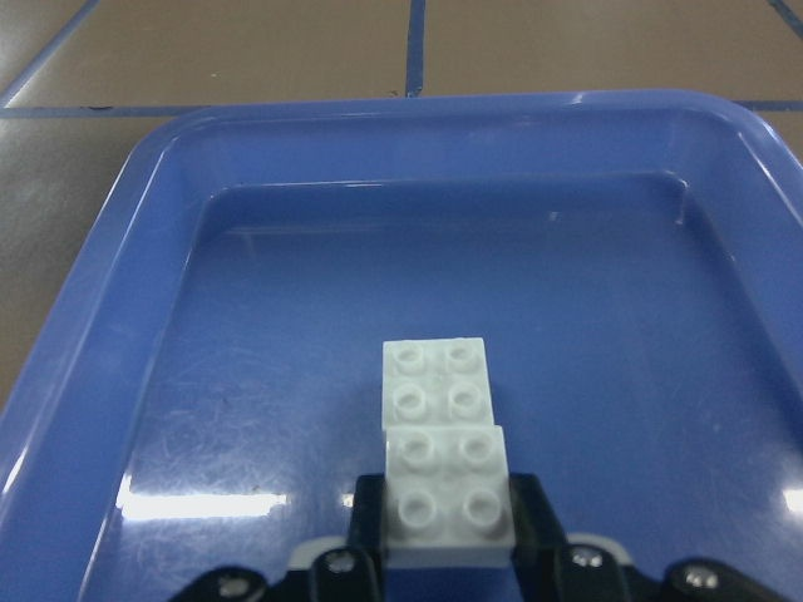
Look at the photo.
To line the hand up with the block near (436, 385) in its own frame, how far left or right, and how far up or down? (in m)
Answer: 0.002 metres left and 0.031 metres up.
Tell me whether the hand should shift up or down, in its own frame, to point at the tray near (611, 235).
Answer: Up.
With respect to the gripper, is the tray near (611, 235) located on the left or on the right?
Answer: Right.
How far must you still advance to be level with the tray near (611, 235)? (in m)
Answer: About 0.092 metres.
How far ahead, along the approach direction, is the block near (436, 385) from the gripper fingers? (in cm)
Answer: About 1.8 centimetres.
